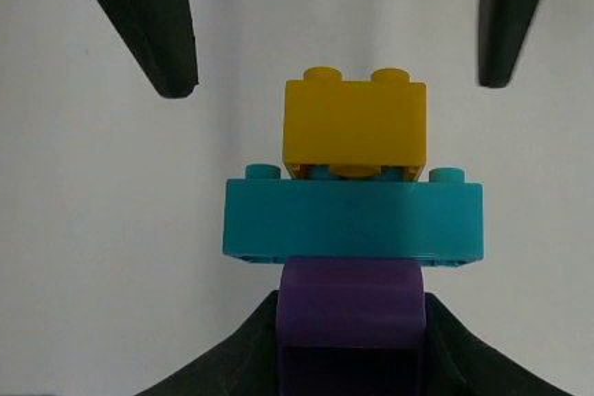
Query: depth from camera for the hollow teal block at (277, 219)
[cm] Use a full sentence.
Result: The estimated depth of the hollow teal block at (277, 219) from the camera is 13 centimeters.
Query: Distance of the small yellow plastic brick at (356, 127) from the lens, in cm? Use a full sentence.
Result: The small yellow plastic brick at (356, 127) has a depth from the camera of 12 centimeters.
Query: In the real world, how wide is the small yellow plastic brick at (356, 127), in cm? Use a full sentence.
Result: In reality, the small yellow plastic brick at (356, 127) is 2 centimeters wide.
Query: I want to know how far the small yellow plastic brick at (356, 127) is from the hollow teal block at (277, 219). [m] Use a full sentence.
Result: Measured point to point, the small yellow plastic brick at (356, 127) and the hollow teal block at (277, 219) are 0.03 meters apart.
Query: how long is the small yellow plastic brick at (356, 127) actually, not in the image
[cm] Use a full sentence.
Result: In the real world, the longest dimension of the small yellow plastic brick at (356, 127) is about 3 centimeters.
